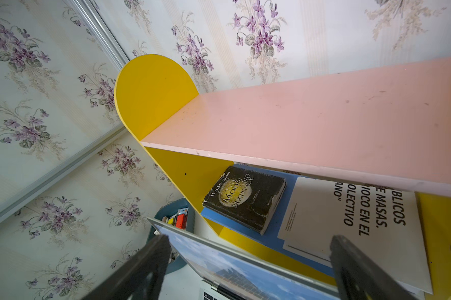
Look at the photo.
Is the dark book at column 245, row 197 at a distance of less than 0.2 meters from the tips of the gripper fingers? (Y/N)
N
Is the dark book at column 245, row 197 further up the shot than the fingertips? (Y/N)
Y.
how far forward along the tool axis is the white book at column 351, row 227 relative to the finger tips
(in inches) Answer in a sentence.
Projected onto the approach axis, the distance from the fingertips to the white book at column 351, row 227 comes to 6.2 inches.
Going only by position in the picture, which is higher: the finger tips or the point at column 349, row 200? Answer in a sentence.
The point at column 349, row 200 is higher in the picture.
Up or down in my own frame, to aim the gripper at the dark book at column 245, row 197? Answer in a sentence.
In gripper coordinates, the vertical direction toward the dark book at column 245, row 197 is down.
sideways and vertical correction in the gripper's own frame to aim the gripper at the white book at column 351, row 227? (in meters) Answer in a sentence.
To center the white book at column 351, row 227 on the tool axis, the gripper moves 0.191 meters right and 0.175 meters down.
